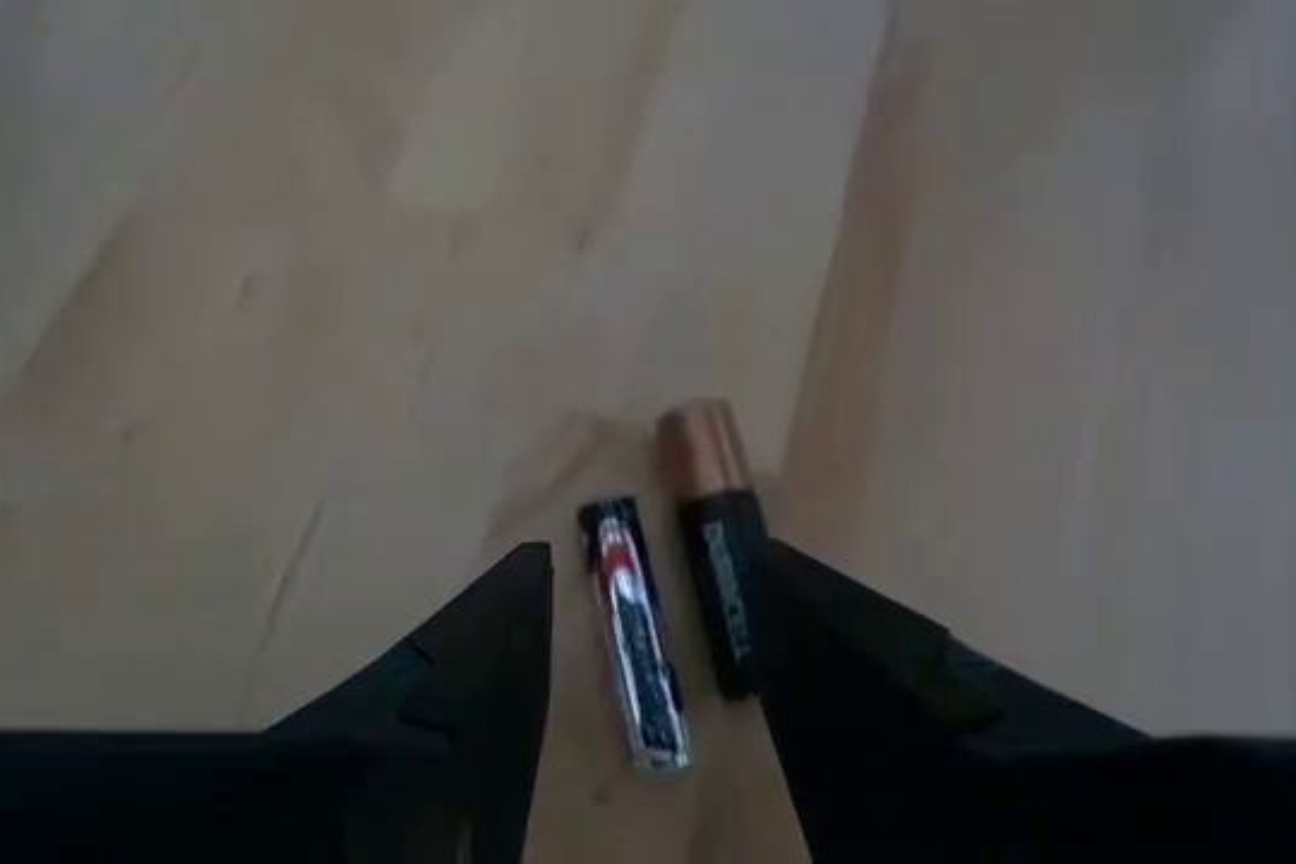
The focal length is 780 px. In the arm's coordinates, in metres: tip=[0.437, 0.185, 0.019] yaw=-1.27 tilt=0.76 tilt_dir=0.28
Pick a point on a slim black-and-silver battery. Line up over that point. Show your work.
Slim black-and-silver battery: pixel (610, 517)
Going straight down, the gripper lands at: (629, 594)
Offset right in the picture ≈ -0.003 m
Offset up in the picture ≈ 0.013 m
Picture right, in the arm's axes = (cos(yaw), sin(yaw)) = (cos(-1.27), sin(-1.27)) = (0.296, -0.955)
Picture up, in the arm's axes = (-sin(yaw), cos(yaw)) = (0.955, 0.296)
Move = offset right × picture right + offset up × picture up = -0.003 × (0.296, -0.955) + 0.013 × (0.955, 0.296) = (0.012, 0.007) m
Goal = tip + move = (0.437, 0.185) + (0.012, 0.007) = (0.449, 0.192) m
Distance to move = √(0.012² + 0.007²) = 0.014 m
Lined up to begin with (within 0.02 m)? 0.014 < 0.02, so yes
